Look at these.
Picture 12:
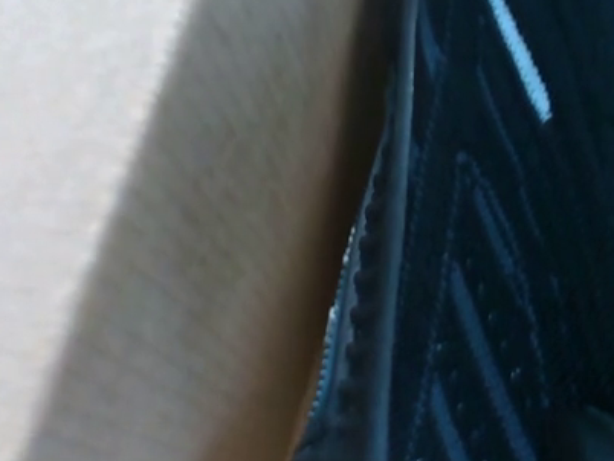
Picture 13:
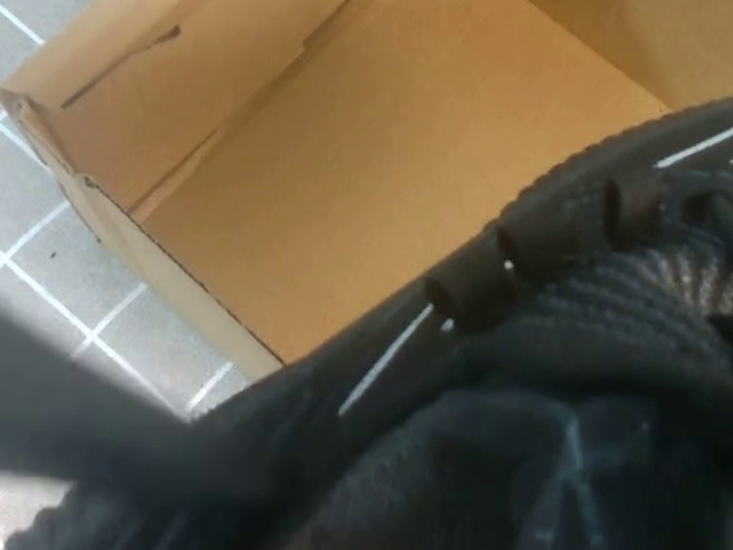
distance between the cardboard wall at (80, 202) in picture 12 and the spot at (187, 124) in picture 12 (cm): 2.0
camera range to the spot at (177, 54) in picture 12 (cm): 13.3
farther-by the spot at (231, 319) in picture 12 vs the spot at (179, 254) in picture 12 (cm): 2.5
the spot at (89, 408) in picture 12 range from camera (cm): 12.9
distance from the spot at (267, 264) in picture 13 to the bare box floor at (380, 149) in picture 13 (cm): 6.9
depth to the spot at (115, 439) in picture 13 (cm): 11.8
